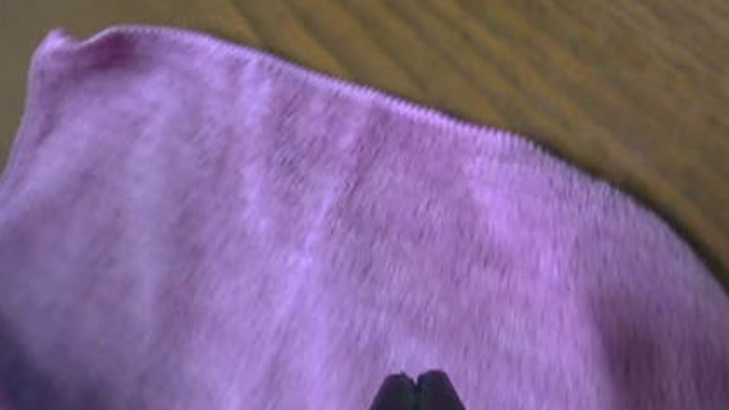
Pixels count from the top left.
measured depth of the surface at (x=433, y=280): 18.2 cm.
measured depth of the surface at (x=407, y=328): 18.0 cm.
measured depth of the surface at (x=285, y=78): 21.7 cm.
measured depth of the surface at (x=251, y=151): 21.4 cm.
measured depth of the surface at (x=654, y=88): 17.8 cm.
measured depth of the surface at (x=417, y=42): 20.6 cm.
